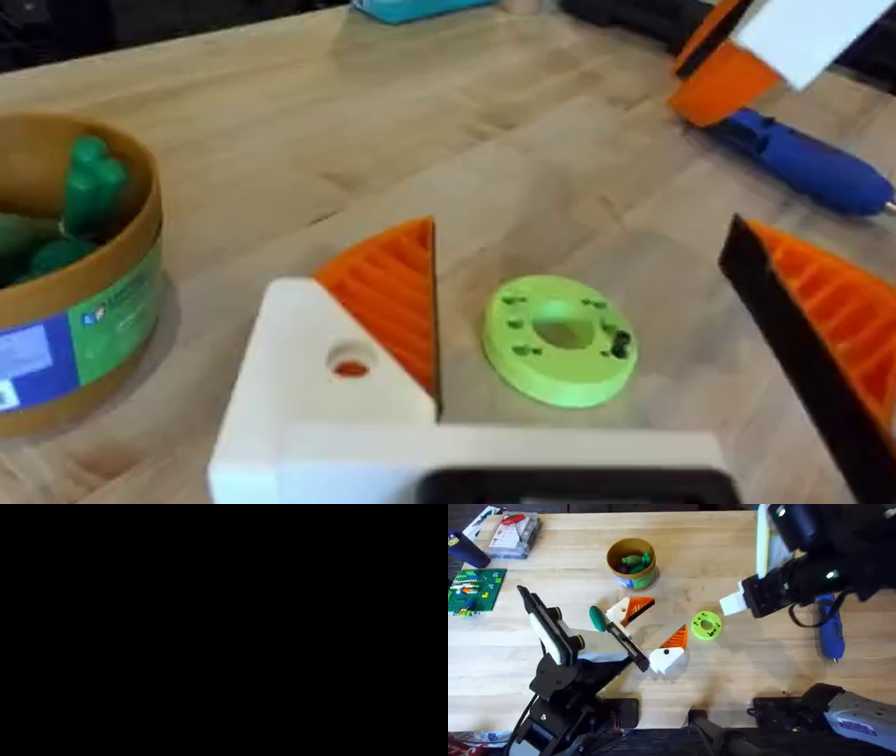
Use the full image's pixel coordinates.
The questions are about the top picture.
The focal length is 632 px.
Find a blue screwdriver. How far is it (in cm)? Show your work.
Position in the image: (801, 164)
Opposite edges: (793, 190), (818, 140)
Size in pixels = sqrt((818 - 793)**2 + (190 - 140)**2) = 56 px
Real size ~ 4.9 cm
Depth = focal length * real size / size in pixels = 632 * 4.9 / 56 = 55.3 cm
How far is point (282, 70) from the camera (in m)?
0.623
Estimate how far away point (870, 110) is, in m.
0.751
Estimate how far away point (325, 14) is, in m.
0.755
